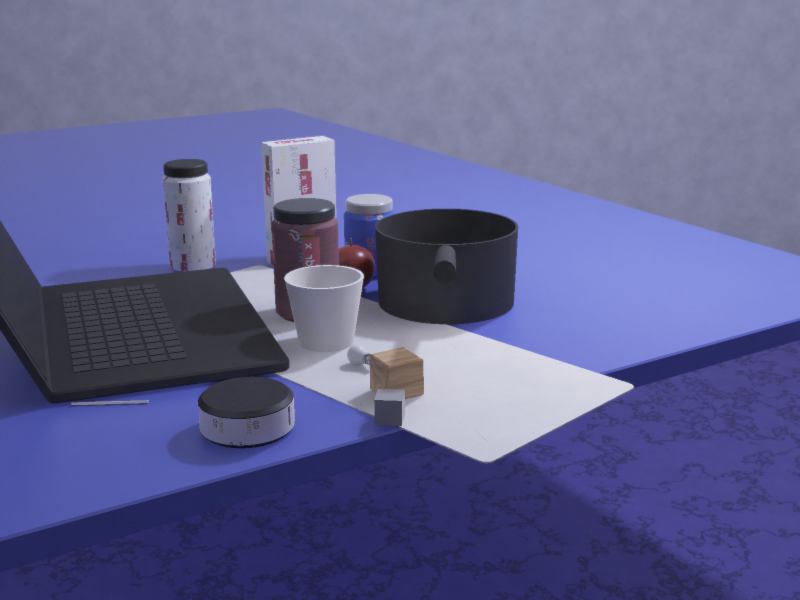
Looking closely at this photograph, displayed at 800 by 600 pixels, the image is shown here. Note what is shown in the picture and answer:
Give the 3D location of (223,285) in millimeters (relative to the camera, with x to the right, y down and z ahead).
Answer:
(-219, -18, 1311)

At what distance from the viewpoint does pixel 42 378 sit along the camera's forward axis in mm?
994

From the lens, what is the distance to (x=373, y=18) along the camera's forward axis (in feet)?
10.918

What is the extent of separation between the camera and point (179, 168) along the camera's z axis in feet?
4.435

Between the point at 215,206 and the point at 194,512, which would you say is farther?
the point at 215,206

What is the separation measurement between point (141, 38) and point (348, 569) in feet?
6.927

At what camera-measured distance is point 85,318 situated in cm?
119.7

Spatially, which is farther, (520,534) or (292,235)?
(520,534)

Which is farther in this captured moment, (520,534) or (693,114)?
(693,114)

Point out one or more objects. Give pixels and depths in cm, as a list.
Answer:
- block (389, 407): 94.9 cm
- jar (189, 215): 137.0 cm

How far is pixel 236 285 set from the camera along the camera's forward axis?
51.59 inches

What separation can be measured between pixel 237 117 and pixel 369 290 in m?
1.447

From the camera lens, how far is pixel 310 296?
43.20 inches

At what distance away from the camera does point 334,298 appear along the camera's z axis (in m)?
1.099

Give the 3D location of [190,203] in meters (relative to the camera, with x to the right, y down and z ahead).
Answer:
(-0.271, -0.125, 1.365)

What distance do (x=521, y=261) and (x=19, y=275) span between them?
2.127ft

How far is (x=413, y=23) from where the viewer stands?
10.942ft

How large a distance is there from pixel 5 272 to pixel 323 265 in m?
0.335
